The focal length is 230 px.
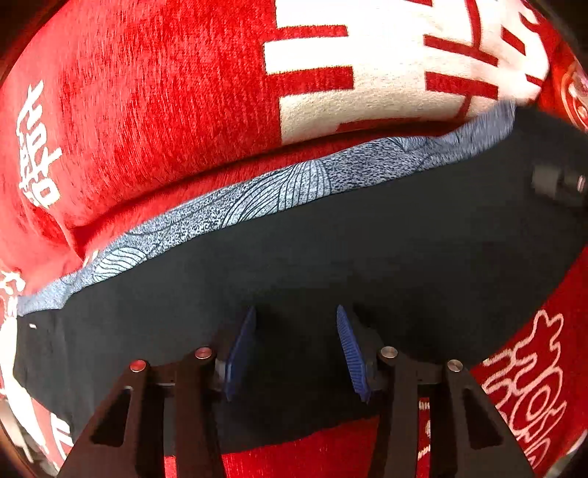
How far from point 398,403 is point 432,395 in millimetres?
25

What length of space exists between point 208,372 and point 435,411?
3.31 inches

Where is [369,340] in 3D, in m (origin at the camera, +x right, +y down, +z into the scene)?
(0.030, 0.037, 0.085)

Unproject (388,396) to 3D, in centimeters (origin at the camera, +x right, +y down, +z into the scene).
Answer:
(2.9, 4.6, 5.6)

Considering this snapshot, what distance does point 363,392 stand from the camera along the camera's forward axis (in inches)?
2.54

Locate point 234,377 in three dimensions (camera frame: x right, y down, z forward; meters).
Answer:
(-0.023, 0.047, 0.073)

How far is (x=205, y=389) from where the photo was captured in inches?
2.40

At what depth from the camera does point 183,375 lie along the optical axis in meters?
0.064

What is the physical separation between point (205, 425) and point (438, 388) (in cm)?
7.9

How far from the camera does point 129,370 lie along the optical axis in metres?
0.061

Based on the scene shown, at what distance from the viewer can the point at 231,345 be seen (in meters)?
0.082

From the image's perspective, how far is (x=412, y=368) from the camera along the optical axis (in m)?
0.064

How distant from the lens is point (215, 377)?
0.224 ft

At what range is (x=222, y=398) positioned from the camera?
64 mm

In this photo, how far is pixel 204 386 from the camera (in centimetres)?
6.2

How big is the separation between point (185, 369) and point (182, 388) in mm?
10

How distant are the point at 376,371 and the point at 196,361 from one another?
66 mm
